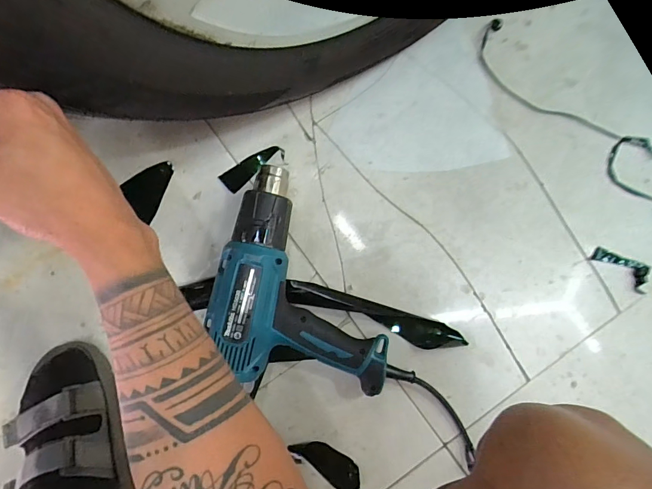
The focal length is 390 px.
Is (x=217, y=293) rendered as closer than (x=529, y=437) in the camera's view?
No

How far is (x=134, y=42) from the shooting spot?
0.250m

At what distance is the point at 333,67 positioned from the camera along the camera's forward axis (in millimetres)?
414

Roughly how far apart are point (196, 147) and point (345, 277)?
24.5 centimetres

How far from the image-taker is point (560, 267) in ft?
1.452

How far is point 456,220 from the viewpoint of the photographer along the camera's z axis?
46.4 cm

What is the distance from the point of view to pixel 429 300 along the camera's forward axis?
1.500ft

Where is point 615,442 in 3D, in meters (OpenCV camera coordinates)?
(0.139, 0.095, 0.184)

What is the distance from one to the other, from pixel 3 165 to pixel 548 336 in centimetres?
50.0

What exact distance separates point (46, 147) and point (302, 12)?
235mm

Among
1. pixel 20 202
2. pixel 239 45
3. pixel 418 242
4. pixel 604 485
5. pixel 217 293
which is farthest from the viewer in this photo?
pixel 418 242

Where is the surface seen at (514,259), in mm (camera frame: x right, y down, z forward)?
(222, 18, 453)

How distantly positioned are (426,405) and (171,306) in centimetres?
33.2

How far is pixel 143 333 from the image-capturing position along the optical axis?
0.221 meters

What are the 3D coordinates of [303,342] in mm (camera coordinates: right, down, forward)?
(-24, 107, 426)

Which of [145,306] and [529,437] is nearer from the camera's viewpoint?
[529,437]

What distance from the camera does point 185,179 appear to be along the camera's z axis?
1.606 feet

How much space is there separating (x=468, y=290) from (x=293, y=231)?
0.219 metres

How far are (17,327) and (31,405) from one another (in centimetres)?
9.9

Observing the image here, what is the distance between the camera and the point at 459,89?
0.473 m

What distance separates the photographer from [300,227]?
474mm

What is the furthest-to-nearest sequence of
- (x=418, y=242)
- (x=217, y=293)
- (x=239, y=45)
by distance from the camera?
(x=418, y=242), (x=217, y=293), (x=239, y=45)

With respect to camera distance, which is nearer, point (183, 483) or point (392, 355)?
point (183, 483)
